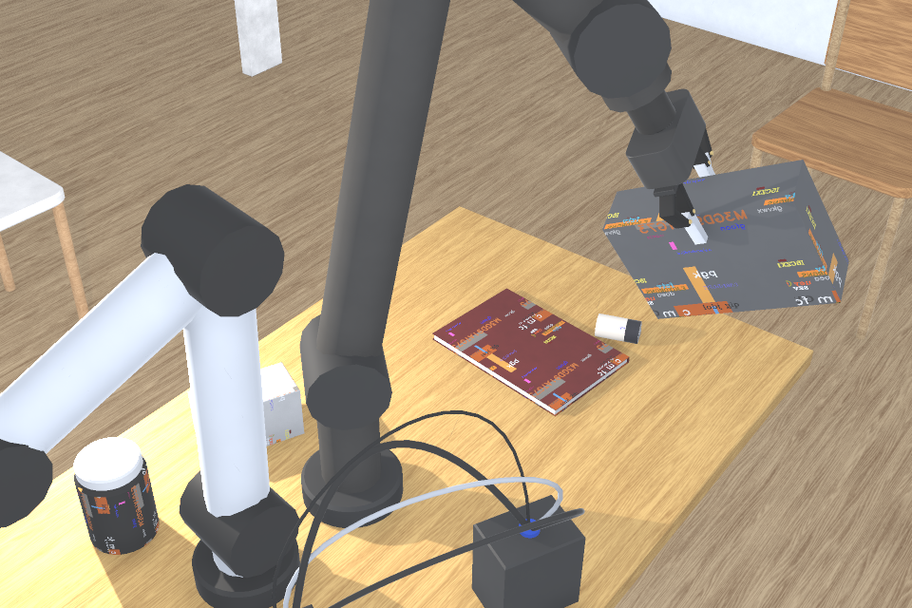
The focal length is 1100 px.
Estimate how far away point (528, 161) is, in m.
3.68
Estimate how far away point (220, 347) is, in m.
1.00
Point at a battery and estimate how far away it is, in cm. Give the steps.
Pixel: (617, 329)
Opposite edges: (596, 324), (640, 332)
Apparent size = sqrt((640 - 596)**2 + (332 - 324)**2) = 45 px
Real size ~ 6.3 cm
Depth = focal length * real size / apparent size = 1100 * 6.3 / 45 = 154.0 cm
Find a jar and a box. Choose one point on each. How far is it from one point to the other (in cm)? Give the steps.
Jar: at (116, 495), depth ~ 118.6 cm
Box: at (742, 249), depth ~ 115.6 cm
Difference across the image ~ 71.6 cm
Depth difference = 118.6 - 115.6 = 3.0 cm
Straight-line distance = sqrt(difference across the image**2 + depth difference**2) = sqrt(71.6**2 + 3.0**2) = 71.7 cm
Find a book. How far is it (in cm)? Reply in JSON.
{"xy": [531, 351], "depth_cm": 152.9}
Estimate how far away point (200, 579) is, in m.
1.18
